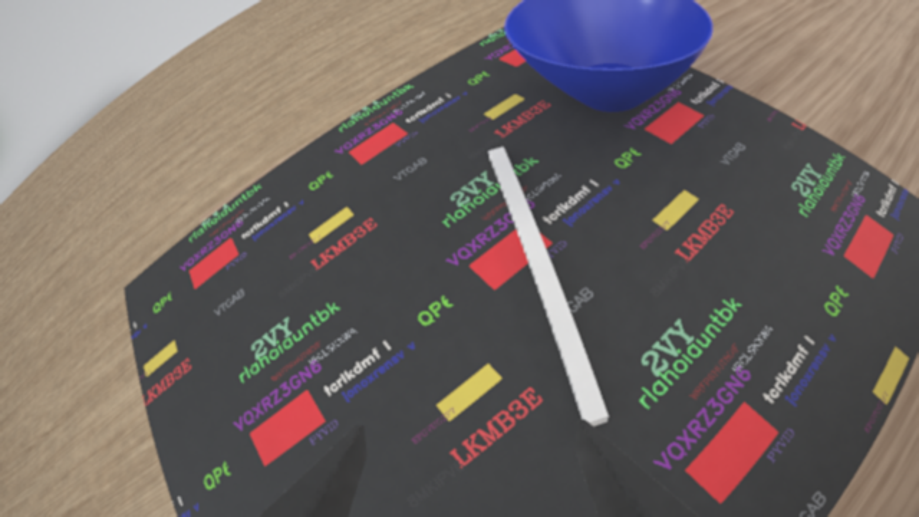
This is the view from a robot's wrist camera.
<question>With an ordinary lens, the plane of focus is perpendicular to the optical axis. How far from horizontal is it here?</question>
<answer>39 degrees</answer>
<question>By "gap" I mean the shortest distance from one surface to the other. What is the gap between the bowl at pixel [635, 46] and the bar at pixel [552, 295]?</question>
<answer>2.2 inches</answer>
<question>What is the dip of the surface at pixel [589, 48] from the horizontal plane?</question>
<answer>49 degrees</answer>
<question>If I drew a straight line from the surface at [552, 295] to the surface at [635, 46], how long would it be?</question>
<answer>9.2 inches</answer>
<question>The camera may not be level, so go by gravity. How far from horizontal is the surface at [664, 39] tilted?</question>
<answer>53 degrees</answer>
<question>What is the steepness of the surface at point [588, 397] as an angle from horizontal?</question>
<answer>1 degree</answer>
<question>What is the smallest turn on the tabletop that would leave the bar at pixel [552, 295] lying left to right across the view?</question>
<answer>79 degrees</answer>
